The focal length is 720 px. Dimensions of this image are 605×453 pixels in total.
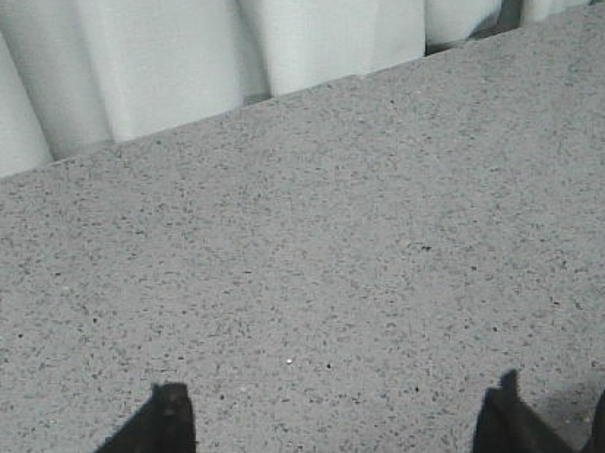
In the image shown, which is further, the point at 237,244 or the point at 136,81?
the point at 136,81

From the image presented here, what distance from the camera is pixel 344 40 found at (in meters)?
0.50

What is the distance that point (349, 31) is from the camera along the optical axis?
19.52 inches

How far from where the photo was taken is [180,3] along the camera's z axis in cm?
42.4

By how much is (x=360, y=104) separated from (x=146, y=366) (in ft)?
0.79

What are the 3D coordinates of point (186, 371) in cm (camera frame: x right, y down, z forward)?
(-5.7, 7.2, 35.9)

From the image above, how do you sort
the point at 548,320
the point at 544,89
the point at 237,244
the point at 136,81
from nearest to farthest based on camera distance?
1. the point at 548,320
2. the point at 237,244
3. the point at 136,81
4. the point at 544,89

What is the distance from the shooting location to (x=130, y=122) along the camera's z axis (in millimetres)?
462

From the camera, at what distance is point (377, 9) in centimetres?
49.0

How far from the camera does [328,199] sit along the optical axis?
0.44 m

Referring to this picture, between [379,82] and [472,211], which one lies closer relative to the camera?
[472,211]

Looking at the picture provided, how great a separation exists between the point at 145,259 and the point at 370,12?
227mm

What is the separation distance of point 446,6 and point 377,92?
0.394 ft

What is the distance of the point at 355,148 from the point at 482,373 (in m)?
0.18

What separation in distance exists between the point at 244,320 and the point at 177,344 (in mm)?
36

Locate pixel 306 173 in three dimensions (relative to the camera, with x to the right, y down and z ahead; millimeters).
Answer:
(2, -34, 456)

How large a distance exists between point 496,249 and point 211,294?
6.56 inches

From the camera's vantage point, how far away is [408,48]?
21.29 inches

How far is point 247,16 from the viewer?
1.571 feet

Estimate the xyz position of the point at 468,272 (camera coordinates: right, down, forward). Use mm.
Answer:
(94, 26, 406)

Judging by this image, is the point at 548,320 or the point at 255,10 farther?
the point at 255,10

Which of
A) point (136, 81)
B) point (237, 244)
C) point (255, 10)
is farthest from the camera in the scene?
point (255, 10)

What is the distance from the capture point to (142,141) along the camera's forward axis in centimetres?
47.2
